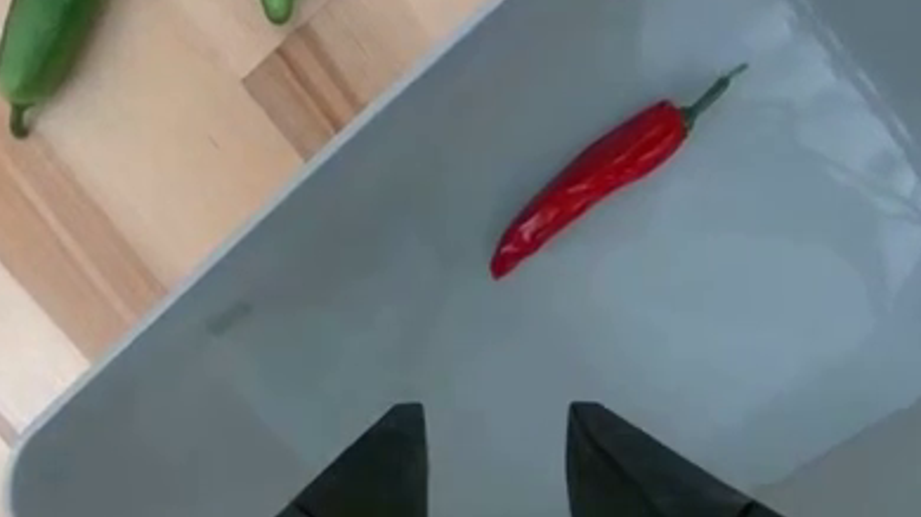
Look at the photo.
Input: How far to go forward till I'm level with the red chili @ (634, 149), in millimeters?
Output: 73 millimeters along the approach axis.
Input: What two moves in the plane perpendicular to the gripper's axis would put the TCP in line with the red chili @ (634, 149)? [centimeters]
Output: You'd move 3.5 centimeters to the right and 3.0 centimeters up.
